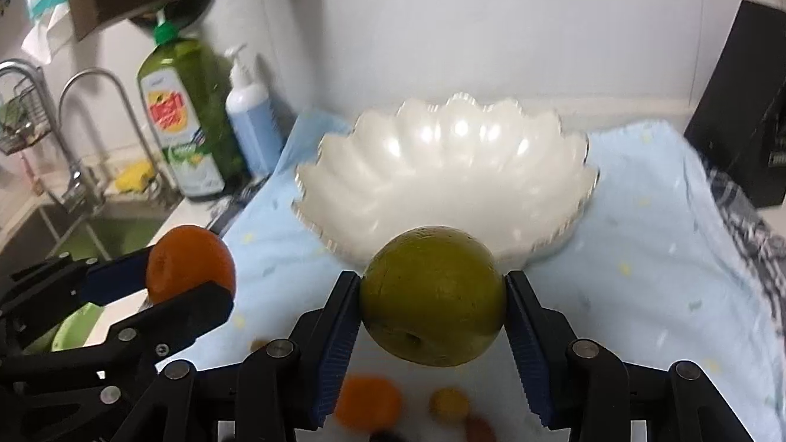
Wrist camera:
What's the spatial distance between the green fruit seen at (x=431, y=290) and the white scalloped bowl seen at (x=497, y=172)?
31.8 cm

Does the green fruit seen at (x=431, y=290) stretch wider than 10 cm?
No

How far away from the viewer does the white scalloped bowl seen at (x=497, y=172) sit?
40.6 cm

